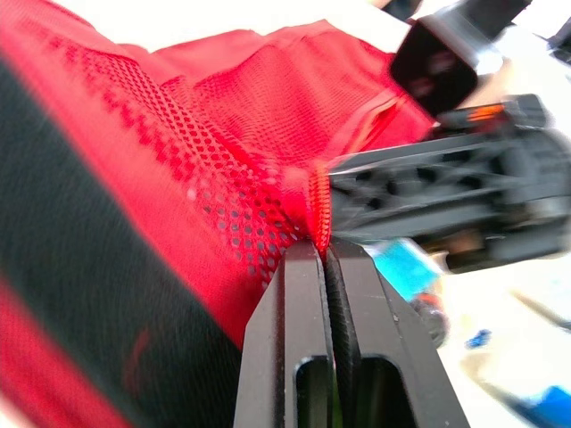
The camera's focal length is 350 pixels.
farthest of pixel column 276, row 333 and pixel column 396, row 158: pixel column 396, row 158
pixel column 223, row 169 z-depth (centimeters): 11.1
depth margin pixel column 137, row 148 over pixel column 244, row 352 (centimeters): 4.5
